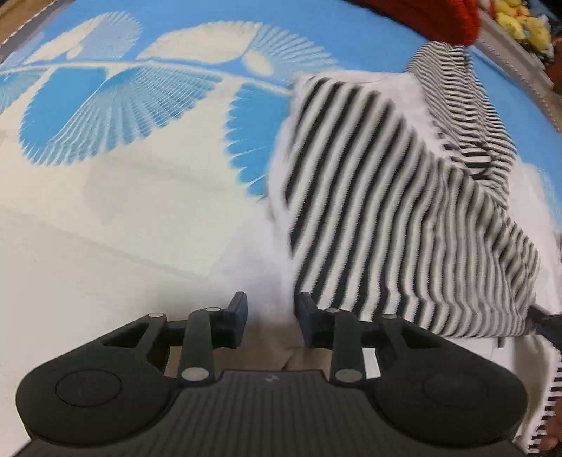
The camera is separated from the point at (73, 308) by 6 in.
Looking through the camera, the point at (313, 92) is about 8 in away.
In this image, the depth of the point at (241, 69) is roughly 10 in.
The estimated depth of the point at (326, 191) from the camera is 8 in.
